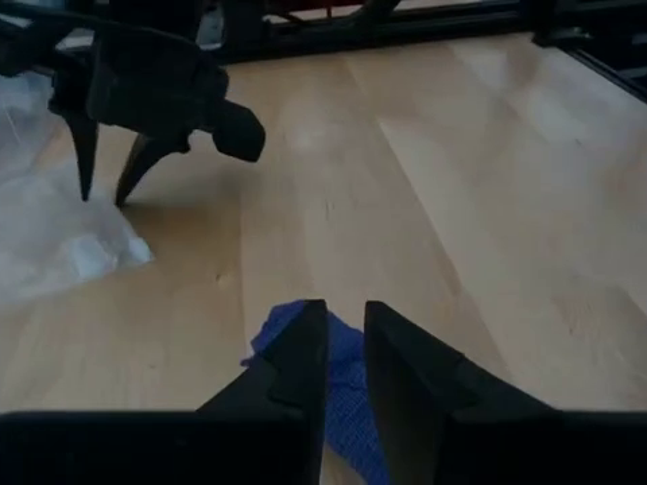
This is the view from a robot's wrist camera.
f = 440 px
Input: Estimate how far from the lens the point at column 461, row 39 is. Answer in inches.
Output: 21.6 inches
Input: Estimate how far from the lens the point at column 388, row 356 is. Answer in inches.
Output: 3.2 inches
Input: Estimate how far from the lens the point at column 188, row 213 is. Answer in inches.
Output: 12.4 inches
